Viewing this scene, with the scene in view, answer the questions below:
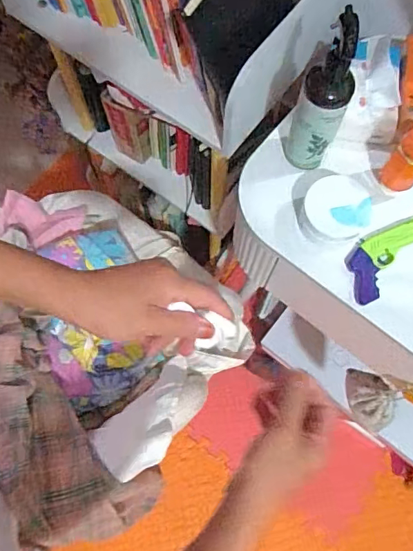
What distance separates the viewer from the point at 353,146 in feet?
2.029

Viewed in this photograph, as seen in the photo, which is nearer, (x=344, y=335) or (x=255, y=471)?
(x=255, y=471)

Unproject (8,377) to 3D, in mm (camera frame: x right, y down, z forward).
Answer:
(-260, 133, 637)

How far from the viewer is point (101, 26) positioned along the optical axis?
0.713 m

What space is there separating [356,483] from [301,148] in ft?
3.093

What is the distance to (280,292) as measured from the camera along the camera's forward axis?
3.904 feet

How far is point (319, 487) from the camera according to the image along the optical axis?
3.921 feet

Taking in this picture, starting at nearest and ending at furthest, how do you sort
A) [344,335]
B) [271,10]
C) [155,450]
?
[271,10], [155,450], [344,335]

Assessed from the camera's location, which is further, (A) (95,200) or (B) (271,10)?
(A) (95,200)

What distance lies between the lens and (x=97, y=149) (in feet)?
3.329

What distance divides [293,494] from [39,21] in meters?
1.144

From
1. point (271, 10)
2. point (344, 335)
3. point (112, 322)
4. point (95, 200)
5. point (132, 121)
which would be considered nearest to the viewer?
point (112, 322)

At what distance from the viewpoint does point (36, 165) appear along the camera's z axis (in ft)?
4.918

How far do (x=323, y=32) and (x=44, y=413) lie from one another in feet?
2.083

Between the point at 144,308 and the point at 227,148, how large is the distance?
1.187 feet

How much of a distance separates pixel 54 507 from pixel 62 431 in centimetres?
9.5

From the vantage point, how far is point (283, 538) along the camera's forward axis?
1165 mm

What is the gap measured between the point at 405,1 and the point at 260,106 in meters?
0.234

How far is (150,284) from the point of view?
353 millimetres

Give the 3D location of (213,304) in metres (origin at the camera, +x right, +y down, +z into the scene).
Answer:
(0.005, 0.023, 0.384)

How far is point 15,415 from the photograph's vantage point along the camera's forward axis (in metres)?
0.610

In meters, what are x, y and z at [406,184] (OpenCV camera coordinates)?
(0.244, -0.111, 0.574)

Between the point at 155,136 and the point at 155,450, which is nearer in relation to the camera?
the point at 155,450
